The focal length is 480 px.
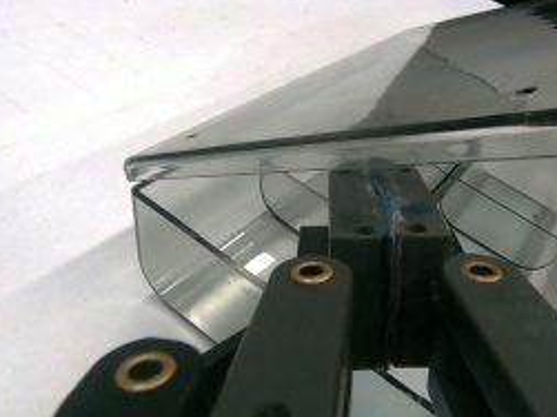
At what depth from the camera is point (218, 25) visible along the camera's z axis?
0.331 m

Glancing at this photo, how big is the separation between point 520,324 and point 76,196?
0.179 meters

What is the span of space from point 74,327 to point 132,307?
0.018 metres

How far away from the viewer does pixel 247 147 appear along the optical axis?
0.124 meters

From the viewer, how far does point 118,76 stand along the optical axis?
26.6 centimetres

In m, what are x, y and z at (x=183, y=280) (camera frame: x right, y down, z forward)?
(-0.029, 0.022, 0.153)

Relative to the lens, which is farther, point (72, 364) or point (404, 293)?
point (72, 364)

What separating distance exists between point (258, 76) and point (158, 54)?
5.7cm

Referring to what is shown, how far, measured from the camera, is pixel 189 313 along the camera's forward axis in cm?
16.7

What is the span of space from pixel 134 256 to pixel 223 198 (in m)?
0.046

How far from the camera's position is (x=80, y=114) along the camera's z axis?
23.8 cm

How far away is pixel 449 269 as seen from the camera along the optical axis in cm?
7.5

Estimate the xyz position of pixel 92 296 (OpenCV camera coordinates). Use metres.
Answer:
(-0.061, 0.029, 0.169)

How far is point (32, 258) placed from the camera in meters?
0.176

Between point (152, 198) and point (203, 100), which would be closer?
point (152, 198)

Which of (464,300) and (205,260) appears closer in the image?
(464,300)

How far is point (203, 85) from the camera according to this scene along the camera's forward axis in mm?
275

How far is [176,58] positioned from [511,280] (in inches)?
10.11

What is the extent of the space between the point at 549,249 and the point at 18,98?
26.1cm

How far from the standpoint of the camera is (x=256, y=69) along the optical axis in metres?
0.298

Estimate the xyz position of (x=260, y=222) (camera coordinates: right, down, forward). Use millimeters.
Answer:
(-7, 6, 205)

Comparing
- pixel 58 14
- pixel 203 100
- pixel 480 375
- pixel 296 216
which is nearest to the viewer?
pixel 480 375

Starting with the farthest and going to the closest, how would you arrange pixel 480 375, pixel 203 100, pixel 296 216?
pixel 203 100 > pixel 296 216 > pixel 480 375
